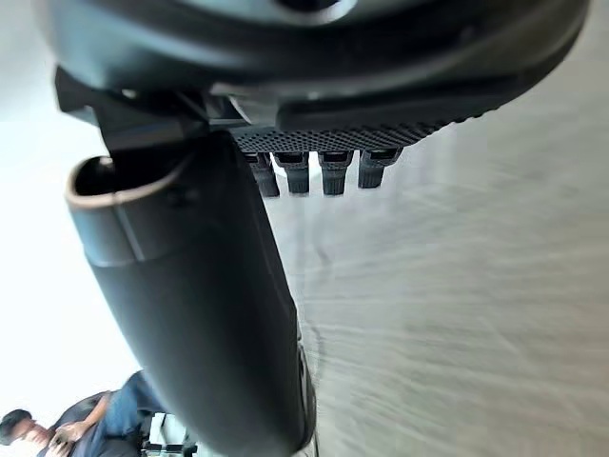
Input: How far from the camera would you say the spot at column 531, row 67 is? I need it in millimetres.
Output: 52
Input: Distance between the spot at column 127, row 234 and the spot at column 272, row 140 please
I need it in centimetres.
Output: 4.3
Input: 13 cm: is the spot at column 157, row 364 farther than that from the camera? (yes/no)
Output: No.
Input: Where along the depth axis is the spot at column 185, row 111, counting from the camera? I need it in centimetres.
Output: 5.3
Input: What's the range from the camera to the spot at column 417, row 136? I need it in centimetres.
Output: 7.9
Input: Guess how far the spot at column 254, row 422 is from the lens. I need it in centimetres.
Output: 6.4
